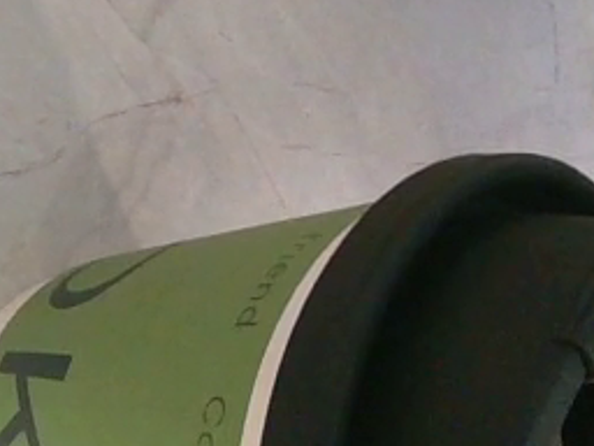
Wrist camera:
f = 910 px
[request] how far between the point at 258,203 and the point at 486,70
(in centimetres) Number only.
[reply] 11.7
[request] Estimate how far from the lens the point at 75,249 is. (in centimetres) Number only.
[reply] 19.6
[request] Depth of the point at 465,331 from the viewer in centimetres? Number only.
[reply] 9.8
